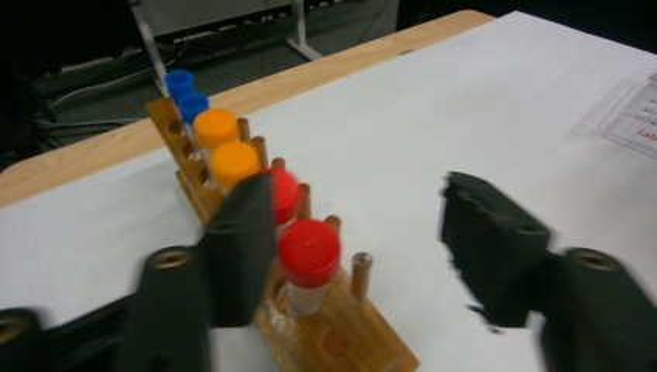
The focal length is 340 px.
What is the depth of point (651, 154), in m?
0.335
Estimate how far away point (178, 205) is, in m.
0.295
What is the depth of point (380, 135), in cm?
36.2
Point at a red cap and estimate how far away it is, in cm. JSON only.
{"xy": [309, 242], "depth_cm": 14.5}
